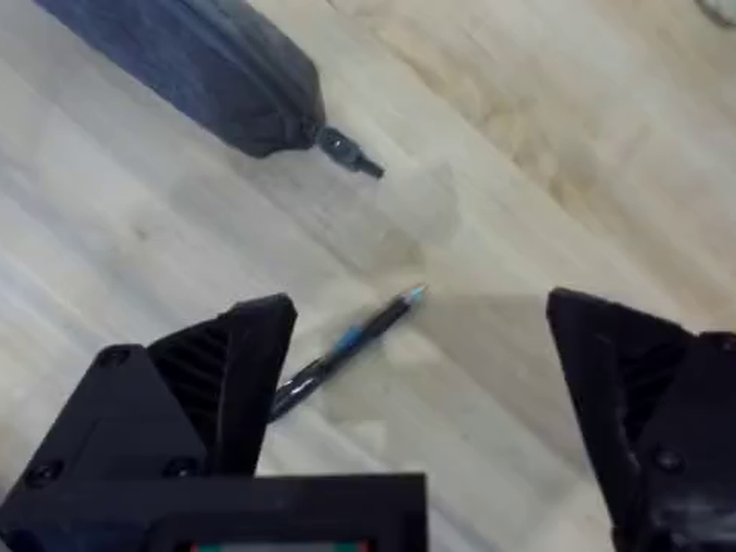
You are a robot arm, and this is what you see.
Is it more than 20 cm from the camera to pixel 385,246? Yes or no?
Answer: yes
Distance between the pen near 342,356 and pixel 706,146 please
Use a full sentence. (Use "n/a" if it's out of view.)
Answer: The distance separating the pen near 342,356 and pixel 706,146 is roughly 30.6 cm.
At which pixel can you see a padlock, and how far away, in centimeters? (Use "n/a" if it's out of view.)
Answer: n/a
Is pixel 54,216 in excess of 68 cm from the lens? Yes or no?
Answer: no
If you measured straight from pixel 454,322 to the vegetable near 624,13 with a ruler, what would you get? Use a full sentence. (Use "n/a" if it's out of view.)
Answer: n/a
